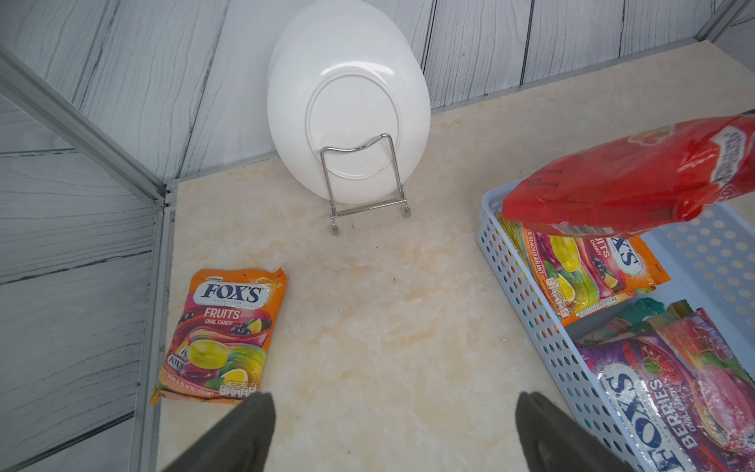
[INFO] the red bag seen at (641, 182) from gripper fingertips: 19.3 centimeters
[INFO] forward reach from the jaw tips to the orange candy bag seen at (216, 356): 16.2 centimeters
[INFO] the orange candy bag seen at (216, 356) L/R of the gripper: left
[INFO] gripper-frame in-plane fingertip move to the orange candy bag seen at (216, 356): left 20.0 centimeters, down 15.7 centimeters
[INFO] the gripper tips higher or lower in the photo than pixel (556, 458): higher
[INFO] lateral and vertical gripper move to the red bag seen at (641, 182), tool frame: right 15.7 centimeters, up 4.9 centimeters
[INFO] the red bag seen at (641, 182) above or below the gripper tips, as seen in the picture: above
